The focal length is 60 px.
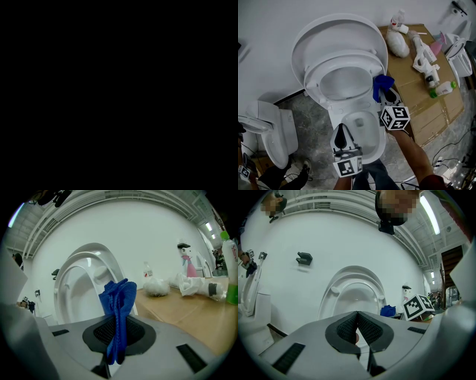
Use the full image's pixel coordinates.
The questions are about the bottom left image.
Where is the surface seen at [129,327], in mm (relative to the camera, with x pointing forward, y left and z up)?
(80, -16, -71)

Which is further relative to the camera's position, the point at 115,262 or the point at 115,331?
the point at 115,262

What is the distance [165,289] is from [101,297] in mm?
287

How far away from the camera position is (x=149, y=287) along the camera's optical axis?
28.4 centimetres

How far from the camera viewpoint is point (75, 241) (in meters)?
0.53

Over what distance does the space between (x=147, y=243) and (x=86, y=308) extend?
0.81 metres

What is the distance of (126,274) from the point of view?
0.50 metres

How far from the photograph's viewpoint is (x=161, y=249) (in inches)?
20.21

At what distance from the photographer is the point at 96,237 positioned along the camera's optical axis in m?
0.53

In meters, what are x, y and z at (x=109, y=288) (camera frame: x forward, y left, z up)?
(0.111, 0.020, -0.007)

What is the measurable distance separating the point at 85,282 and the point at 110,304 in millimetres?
193

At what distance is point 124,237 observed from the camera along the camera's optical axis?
522 millimetres

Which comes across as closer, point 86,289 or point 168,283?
point 86,289

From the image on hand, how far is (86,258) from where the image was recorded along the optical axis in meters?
0.17

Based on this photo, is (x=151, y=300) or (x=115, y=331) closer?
(x=115, y=331)

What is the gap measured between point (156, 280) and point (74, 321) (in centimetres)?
49.6

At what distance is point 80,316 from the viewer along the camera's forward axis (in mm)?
216
